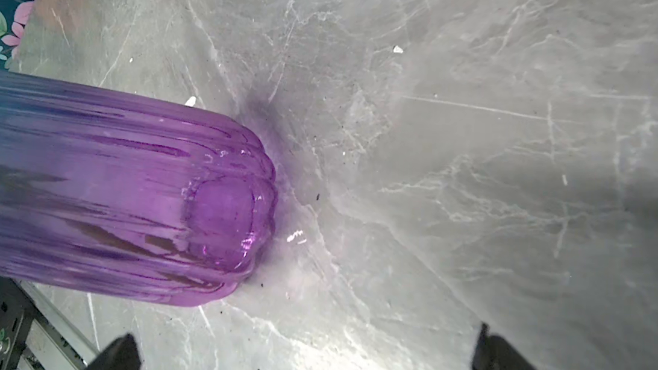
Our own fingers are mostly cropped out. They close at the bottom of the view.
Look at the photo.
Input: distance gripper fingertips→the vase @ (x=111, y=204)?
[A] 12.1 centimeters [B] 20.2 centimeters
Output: A
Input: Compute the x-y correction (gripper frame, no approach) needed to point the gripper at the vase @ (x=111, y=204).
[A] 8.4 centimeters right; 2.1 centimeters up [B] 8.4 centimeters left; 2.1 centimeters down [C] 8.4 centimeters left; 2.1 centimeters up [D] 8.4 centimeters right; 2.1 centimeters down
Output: B
